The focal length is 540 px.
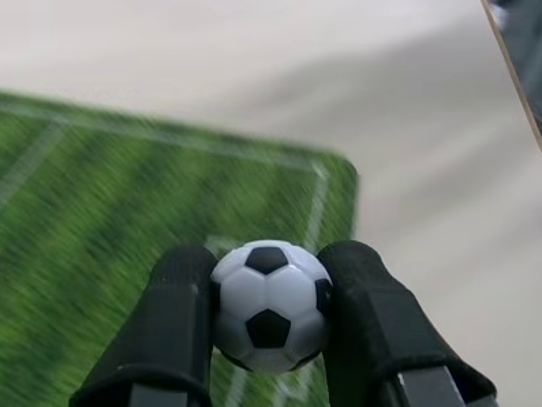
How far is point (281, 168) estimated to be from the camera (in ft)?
0.620

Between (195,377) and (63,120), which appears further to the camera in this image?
(63,120)

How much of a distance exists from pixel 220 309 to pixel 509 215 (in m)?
0.131

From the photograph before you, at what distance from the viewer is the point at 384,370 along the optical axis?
65mm

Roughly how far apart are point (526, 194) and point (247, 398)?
126mm

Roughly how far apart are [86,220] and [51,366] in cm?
5.1

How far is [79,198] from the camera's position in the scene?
169 mm

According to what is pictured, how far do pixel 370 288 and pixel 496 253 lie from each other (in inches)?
4.09

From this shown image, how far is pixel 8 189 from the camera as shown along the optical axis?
0.170 meters

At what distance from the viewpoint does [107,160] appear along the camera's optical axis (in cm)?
18.6

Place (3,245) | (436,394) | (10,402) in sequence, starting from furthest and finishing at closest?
(3,245), (10,402), (436,394)

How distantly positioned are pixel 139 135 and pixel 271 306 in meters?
0.131

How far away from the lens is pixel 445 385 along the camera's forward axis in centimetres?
6.3

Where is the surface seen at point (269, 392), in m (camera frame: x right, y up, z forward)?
(0.000, -0.045, 0.124)

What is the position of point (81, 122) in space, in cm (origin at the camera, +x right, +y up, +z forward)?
(-7.3, 3.1, 20.5)

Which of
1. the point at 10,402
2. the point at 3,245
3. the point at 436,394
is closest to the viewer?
the point at 436,394

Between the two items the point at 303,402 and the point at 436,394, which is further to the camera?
the point at 303,402

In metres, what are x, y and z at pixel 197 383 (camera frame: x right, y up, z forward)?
(-0.009, -0.021, 0.062)

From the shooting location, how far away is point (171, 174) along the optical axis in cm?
18.2

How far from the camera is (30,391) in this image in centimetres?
11.9

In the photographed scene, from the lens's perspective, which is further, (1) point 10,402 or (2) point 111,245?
(2) point 111,245

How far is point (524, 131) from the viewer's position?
22.6cm

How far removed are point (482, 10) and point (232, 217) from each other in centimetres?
23.8
